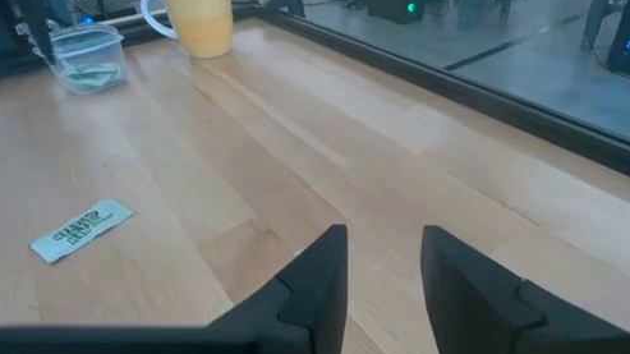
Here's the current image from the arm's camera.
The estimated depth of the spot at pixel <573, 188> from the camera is 298 millimeters.
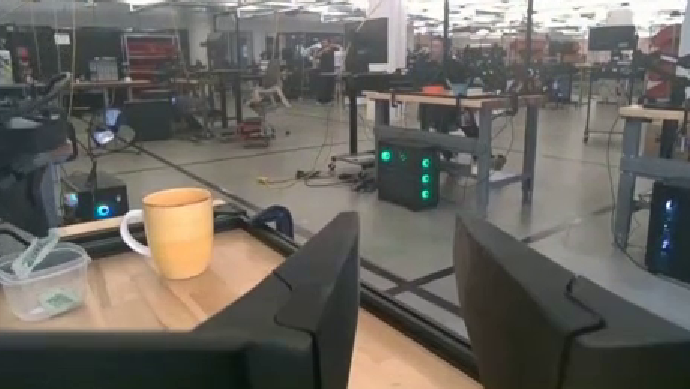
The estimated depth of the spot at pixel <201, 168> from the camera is 4465 millimeters.
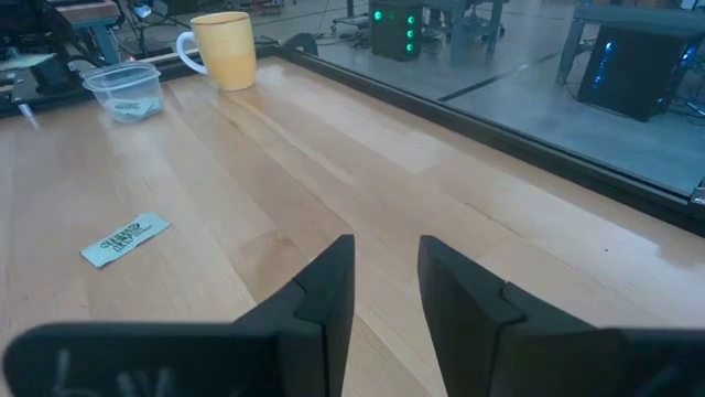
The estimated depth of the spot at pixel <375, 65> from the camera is 3365 millimeters.
